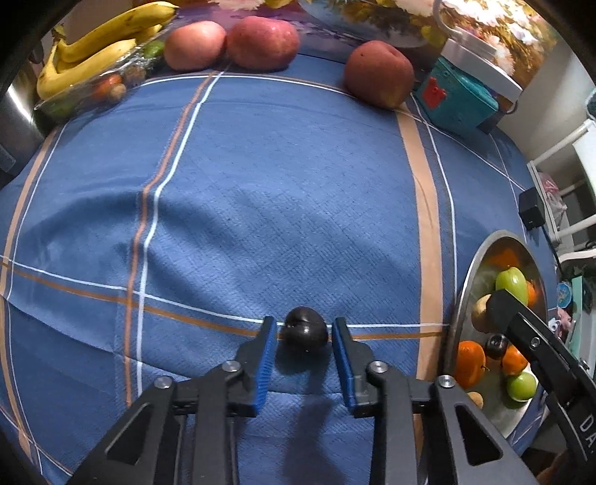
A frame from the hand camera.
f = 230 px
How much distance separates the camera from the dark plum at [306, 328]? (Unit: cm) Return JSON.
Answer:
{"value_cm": 11.7}
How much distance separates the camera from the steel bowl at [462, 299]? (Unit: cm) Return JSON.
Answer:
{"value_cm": 12.8}
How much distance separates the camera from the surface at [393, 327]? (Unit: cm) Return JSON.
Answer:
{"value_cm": 14.6}
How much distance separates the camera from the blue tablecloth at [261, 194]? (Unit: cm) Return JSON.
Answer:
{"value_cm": 14.5}
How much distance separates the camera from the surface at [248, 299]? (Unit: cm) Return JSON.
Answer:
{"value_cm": 13.2}
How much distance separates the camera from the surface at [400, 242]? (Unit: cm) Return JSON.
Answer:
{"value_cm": 15.7}
